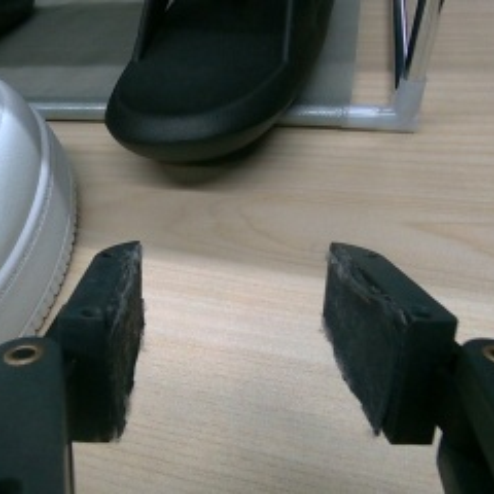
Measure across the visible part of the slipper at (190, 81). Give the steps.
True size: about 9.1 cm
Edges: (118, 81), (305, 81)
Apparent size = 305 - 118 = 187 px
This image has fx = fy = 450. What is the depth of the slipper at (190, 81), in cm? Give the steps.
Distance = focal length * true size / apparent size = 450 * 9.1 / 187 = 21.9 cm
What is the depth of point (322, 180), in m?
0.207
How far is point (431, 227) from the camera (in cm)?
17.8
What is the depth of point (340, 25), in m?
0.307
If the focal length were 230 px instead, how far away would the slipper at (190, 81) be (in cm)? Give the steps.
Distance = focal length * true size / apparent size = 230 * 9.1 / 187 = 11.2 cm
